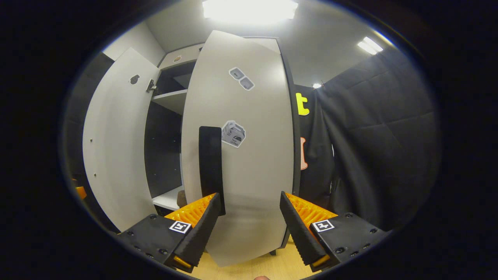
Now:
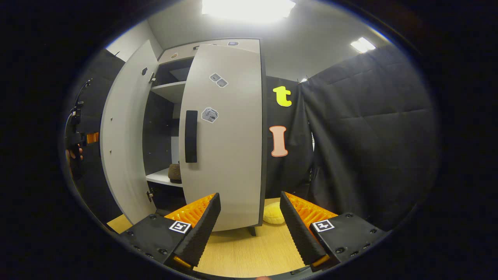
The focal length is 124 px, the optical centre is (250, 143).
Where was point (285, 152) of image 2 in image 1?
[305, 165]
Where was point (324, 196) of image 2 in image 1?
[344, 207]
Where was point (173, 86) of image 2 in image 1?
[177, 95]
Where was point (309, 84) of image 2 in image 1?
[326, 90]
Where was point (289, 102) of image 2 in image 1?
[307, 111]
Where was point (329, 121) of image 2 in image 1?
[350, 129]
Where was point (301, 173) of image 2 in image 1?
[321, 186]
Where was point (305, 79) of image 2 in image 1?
[319, 84]
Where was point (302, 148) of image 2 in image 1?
[322, 159]
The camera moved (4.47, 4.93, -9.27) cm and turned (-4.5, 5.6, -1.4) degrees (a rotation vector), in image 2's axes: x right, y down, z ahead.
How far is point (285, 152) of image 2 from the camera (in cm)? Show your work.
Match in image 1: (305, 165)
Lens distortion: too large to triangulate
Depth ≈ 128.1 cm
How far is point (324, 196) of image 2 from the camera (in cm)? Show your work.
Match in image 1: (344, 207)
Lens distortion: too large to triangulate
Depth ≈ 92.9 cm
